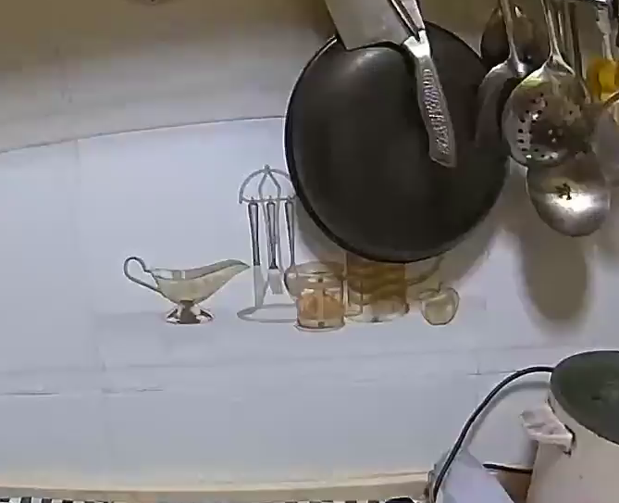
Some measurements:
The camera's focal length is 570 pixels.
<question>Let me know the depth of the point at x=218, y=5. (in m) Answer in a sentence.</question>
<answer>That's 0.550 meters.</answer>
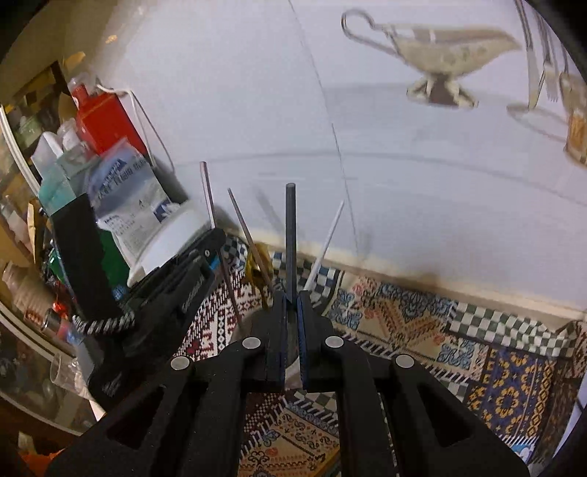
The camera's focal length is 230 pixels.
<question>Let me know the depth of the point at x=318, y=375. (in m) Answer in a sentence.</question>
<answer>That's 0.067 meters.</answer>
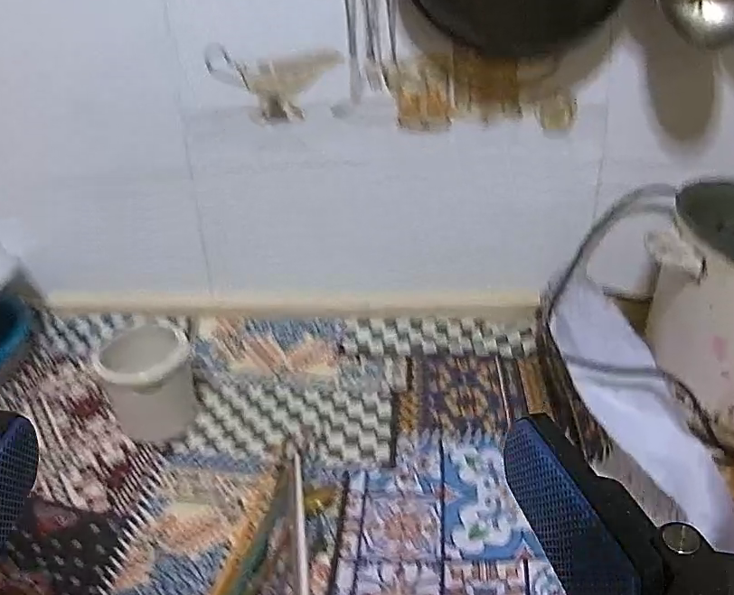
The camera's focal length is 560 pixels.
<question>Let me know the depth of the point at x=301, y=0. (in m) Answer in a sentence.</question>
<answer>That's 0.463 meters.</answer>
